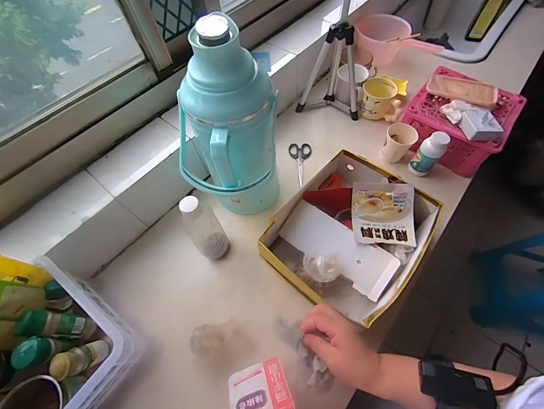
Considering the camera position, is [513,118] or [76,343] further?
[513,118]

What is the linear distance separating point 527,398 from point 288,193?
1.635ft

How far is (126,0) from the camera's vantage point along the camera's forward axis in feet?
1.43

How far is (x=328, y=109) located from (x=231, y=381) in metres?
0.75

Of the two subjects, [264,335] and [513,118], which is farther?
[513,118]

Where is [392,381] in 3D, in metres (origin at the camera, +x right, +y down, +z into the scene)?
(0.157, 0.231, 0.322)

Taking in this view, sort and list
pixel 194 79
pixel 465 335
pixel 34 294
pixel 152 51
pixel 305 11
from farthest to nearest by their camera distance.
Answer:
1. pixel 465 335
2. pixel 305 11
3. pixel 152 51
4. pixel 34 294
5. pixel 194 79

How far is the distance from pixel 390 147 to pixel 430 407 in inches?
20.37

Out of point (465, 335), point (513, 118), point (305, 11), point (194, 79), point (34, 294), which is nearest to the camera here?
point (194, 79)

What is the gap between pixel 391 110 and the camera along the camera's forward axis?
28.10 inches

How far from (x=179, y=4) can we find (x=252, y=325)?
71.3 cm

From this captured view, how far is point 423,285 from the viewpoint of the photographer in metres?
1.15

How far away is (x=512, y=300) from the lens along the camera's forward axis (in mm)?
1185

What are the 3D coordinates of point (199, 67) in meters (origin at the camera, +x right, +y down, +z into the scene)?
(-0.100, -0.190, 0.340)

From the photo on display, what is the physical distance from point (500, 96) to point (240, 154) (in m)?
0.69

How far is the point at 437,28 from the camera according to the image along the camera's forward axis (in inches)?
47.64

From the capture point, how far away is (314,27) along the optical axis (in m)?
0.84

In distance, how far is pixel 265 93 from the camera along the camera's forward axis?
0.39 metres

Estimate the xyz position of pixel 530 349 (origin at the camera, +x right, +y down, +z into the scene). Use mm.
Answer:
(1107, 620, 1053)

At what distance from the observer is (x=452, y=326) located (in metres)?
1.08

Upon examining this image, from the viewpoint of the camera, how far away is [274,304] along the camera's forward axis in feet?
1.70

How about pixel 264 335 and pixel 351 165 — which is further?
pixel 351 165

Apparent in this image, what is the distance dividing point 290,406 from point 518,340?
50.47 inches
